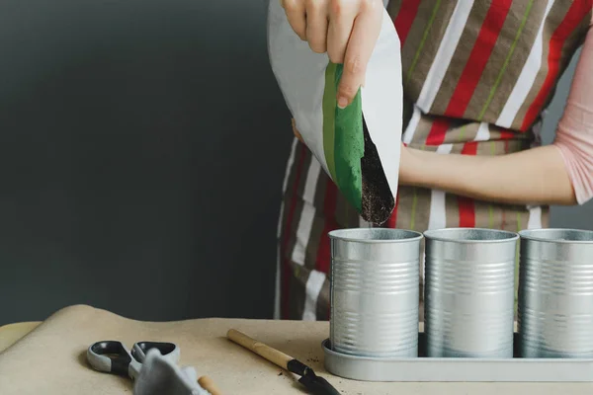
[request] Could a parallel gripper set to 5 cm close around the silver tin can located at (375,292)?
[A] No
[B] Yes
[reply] A
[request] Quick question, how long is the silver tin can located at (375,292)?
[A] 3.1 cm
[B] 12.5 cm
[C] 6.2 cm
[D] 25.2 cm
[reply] B
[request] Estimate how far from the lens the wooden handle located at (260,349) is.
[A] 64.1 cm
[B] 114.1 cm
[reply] B
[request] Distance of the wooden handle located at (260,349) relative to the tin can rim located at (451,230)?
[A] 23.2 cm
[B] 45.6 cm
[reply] A
